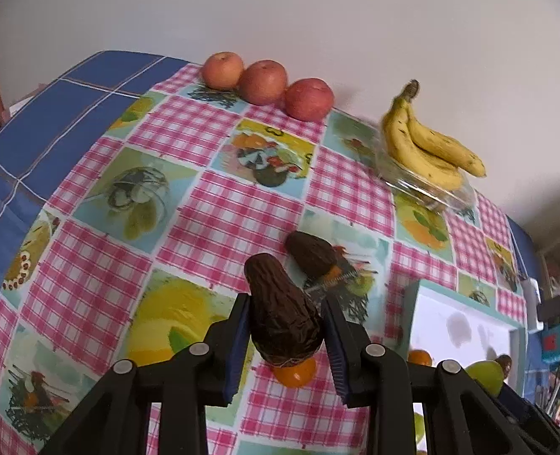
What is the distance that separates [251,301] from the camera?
0.109m

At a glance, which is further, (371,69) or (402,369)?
(371,69)

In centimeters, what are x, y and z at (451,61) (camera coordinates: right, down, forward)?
(28.9, -28.5, 29.8)

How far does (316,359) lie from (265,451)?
0.101m

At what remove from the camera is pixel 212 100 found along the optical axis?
362mm

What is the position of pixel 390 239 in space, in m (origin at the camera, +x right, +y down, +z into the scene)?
(0.139, 0.015, 0.303)

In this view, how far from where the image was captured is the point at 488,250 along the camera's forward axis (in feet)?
1.203

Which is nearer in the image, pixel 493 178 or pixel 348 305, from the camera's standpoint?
pixel 348 305

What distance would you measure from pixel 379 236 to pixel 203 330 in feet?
0.744

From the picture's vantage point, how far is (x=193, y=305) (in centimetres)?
21.4

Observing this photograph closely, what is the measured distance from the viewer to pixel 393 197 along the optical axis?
353mm

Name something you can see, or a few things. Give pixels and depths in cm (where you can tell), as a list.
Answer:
- clear box (433, 193)
- dark brown avocado (280, 317): 9.9 cm
- orange (294, 374): 18.0 cm

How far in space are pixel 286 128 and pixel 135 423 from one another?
384 mm

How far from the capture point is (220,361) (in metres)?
0.070

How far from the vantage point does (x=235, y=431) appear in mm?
164

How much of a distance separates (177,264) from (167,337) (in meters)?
0.070

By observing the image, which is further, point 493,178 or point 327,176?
point 493,178

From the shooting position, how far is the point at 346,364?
0.227 feet
